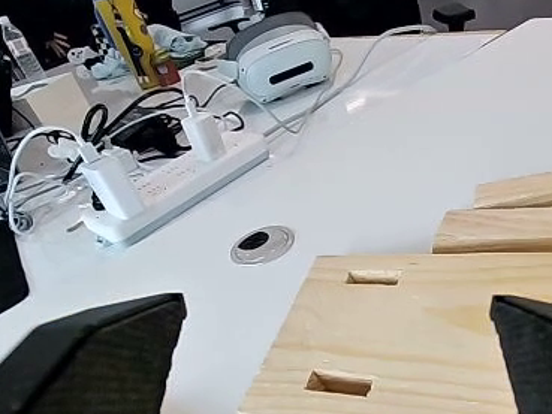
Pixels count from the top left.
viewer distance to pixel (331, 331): 25.5 cm
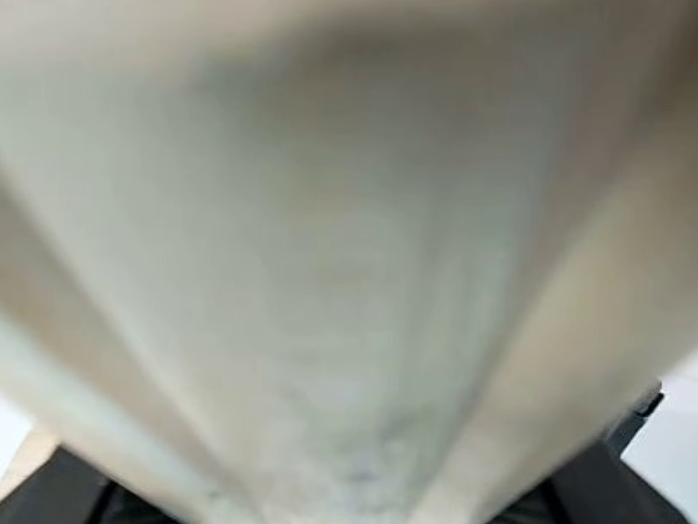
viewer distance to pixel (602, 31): 3.6 cm
